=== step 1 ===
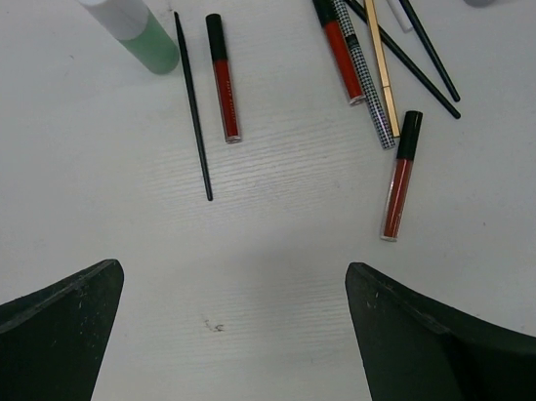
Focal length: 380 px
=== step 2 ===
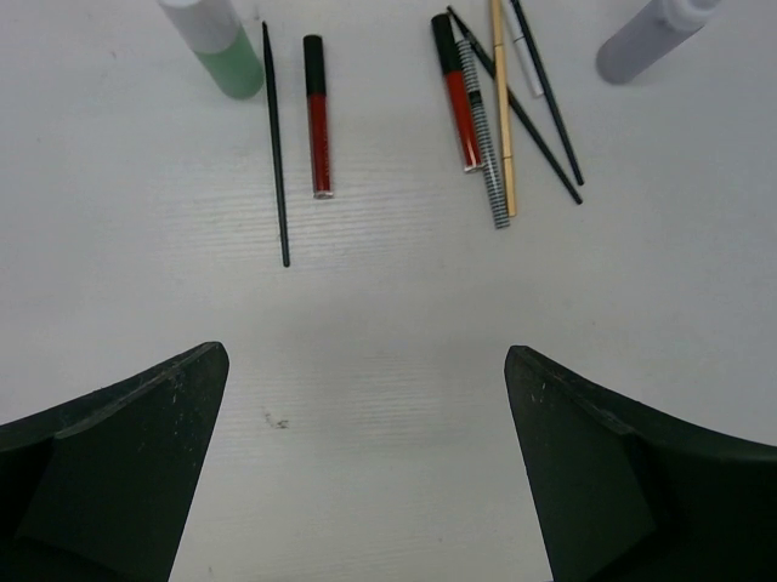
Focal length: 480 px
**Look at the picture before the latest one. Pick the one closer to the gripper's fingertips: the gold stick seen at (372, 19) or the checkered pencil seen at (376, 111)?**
checkered pencil

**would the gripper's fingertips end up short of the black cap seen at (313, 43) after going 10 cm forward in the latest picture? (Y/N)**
Y.

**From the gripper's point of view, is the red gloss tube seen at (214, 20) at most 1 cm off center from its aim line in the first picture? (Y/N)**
N.

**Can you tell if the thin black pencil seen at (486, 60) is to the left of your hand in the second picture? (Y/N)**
N.

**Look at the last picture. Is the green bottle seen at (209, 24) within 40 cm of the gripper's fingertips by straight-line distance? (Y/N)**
Y.

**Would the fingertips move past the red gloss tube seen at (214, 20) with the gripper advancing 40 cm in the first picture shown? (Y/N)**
Y.

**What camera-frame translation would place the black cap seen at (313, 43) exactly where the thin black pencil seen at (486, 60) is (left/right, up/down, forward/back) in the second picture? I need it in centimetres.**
right 11.5, then down 0.3, then forward 1.6

